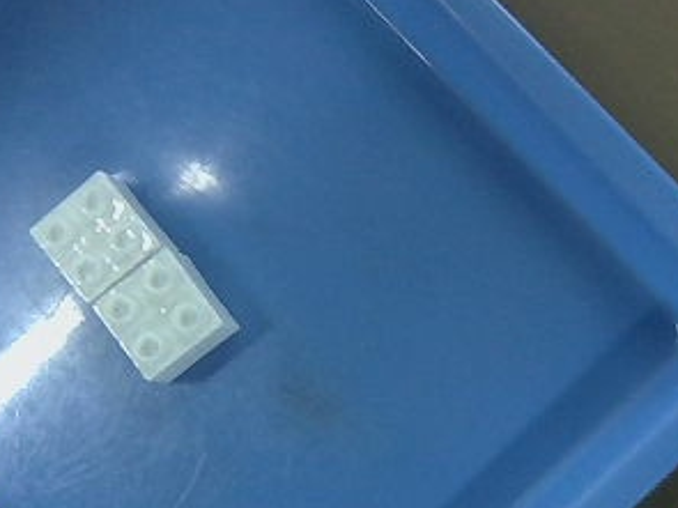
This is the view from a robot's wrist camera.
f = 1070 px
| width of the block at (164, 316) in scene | 0.035 m |
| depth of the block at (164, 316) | 0.351 m |
